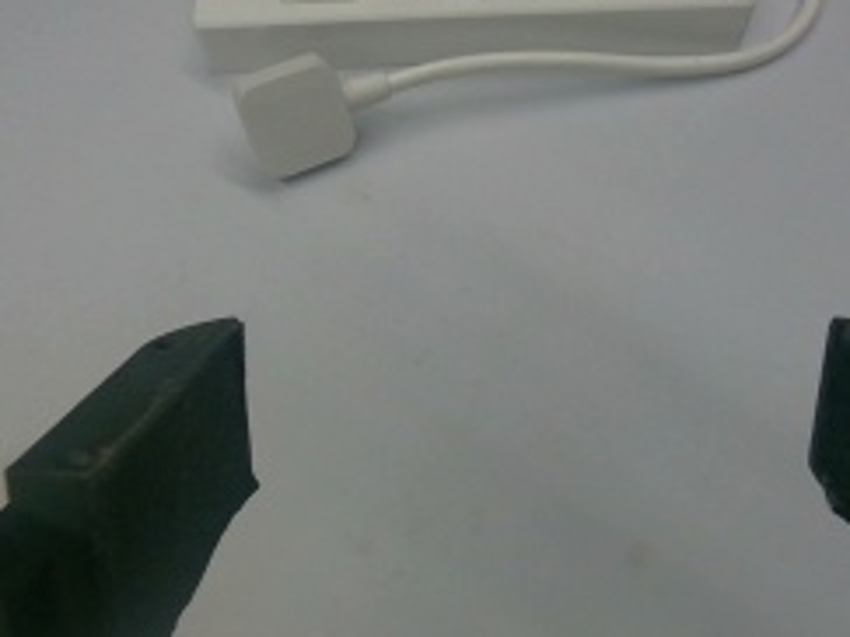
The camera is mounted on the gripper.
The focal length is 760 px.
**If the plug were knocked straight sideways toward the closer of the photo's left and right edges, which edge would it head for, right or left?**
left

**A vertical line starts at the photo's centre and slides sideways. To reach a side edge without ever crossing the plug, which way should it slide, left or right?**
right

